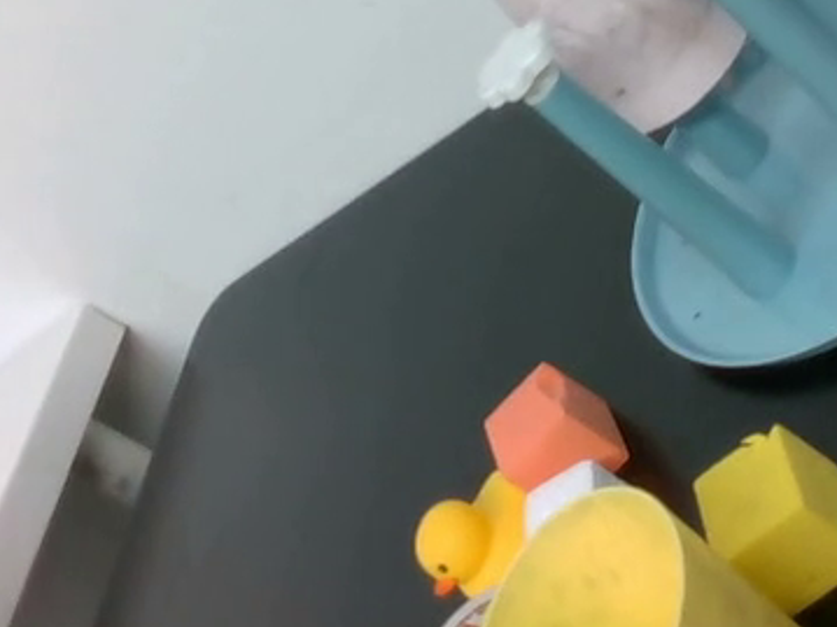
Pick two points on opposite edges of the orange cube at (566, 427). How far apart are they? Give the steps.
Real size ~ 4.7 cm
Endpoints: (514, 480), (598, 396)
Size in the image = sqrt((598 - 514)**2 + (480 - 396)**2) = 119 px
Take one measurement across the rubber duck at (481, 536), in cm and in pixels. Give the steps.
Real size ~ 4.3 cm
Endpoints: (422, 567), (523, 515)
Size in the image = sqrt((523 - 422)**2 + (567 - 515)**2) = 114 px
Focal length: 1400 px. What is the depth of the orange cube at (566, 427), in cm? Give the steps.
Distance from the camera = focal length * real size / size in the image = 1400 * 4.7 / 119 = 55.3 cm
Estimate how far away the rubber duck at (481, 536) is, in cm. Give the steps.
Distance from the camera = focal length * real size / size in the image = 1400 * 4.3 / 114 = 52.8 cm
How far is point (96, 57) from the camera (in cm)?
84.6
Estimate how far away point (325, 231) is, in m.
0.867
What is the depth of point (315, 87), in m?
0.846
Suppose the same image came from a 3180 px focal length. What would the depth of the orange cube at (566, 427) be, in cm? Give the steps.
Distance from the camera = focal length * real size / size in the image = 3180 * 4.7 / 119 = 125.6 cm
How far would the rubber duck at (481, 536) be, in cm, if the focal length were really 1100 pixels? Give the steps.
Distance from the camera = focal length * real size / size in the image = 1100 * 4.3 / 114 = 41.5 cm
